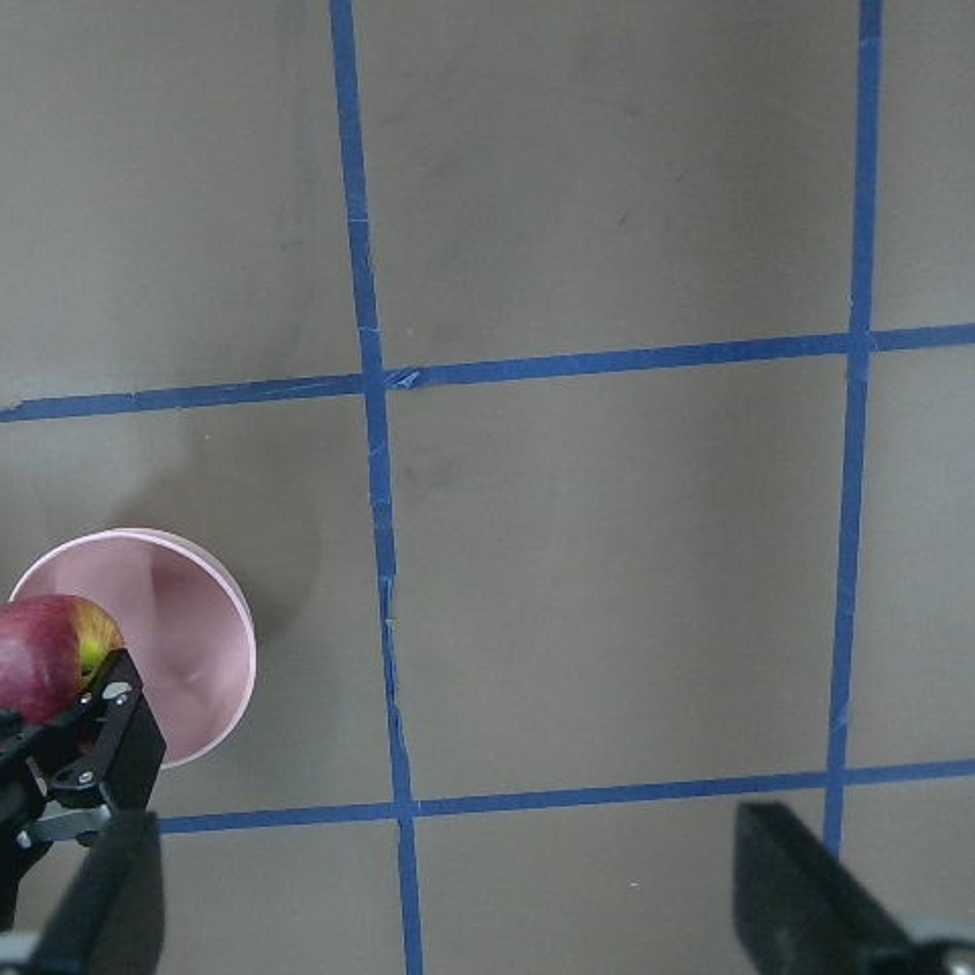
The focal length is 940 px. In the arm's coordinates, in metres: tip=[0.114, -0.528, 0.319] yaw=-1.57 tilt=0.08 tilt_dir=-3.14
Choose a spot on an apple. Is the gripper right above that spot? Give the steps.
Apple: pixel (27, 659)
Going straight down, the gripper lands at: (399, 487)
Offset right in the picture ≈ -0.141 m
Offset up in the picture ≈ -0.035 m
Picture right, in the arm's axes = (cos(yaw), sin(yaw)) = (cos(-1.57), sin(-1.57)) = (0.001, -1.000)
Picture up, in the arm's axes = (-sin(yaw), cos(yaw)) = (1.000, 0.001)
Move = offset right × picture right + offset up × picture up = -0.141 × (0.001, -1.000) + (-0.035) × (1.000, 0.001) = (-0.035, 0.141) m
Goal = tip + move = (0.114, -0.528) + (-0.035, 0.141) = (0.079, -0.387) m
Length of the move = √((-0.035)² + 0.141²) = 0.145 m
Lined up (within 0.02 m)? 0.145 ≥ 0.02, so no
